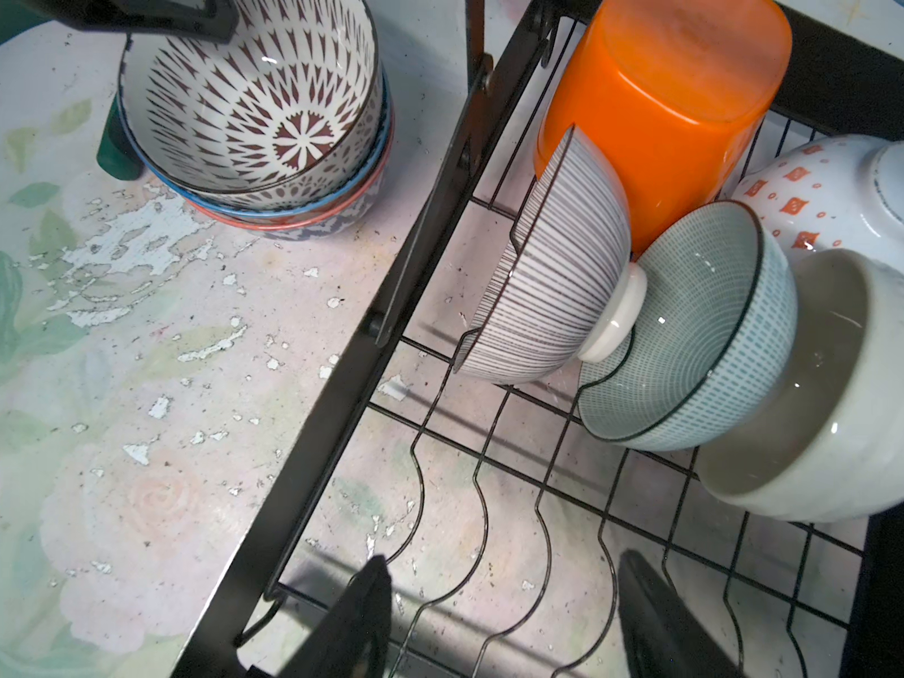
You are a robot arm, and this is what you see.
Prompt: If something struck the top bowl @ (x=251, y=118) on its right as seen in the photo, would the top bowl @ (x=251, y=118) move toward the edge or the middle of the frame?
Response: the edge

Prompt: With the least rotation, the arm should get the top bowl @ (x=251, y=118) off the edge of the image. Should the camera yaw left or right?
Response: right

